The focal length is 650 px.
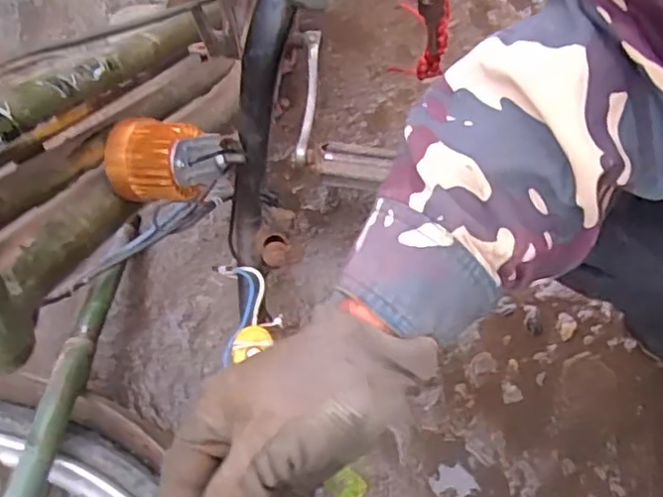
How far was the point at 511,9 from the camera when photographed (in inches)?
34.66

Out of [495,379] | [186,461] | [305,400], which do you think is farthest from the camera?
[495,379]

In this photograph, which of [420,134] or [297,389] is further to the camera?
[420,134]

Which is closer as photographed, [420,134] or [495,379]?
[420,134]

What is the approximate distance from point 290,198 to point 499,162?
0.465m

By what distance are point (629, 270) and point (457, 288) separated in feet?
0.605

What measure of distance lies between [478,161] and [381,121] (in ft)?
1.632

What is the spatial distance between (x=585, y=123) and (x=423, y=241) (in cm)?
9.6

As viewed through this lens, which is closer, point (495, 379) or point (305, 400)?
point (305, 400)

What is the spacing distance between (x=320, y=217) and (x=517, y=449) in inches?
12.93

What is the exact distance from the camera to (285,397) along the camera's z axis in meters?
0.292

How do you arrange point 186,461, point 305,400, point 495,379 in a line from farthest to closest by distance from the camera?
1. point 495,379
2. point 186,461
3. point 305,400

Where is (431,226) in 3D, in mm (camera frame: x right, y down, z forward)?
(50, -11, 318)

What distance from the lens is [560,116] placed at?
1.041ft

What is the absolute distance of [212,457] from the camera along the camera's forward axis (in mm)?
322

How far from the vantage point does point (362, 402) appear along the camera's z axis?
0.299m

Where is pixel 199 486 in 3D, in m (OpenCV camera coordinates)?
(-0.064, 0.117, 0.318)

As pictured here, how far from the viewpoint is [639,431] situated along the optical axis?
61.6 centimetres

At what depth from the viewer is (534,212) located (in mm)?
336

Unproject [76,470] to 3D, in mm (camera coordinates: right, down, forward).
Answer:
(-207, 182, 532)

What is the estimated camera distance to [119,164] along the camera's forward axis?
40.6 cm

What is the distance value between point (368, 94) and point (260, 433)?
619 millimetres

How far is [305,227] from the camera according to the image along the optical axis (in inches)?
29.48
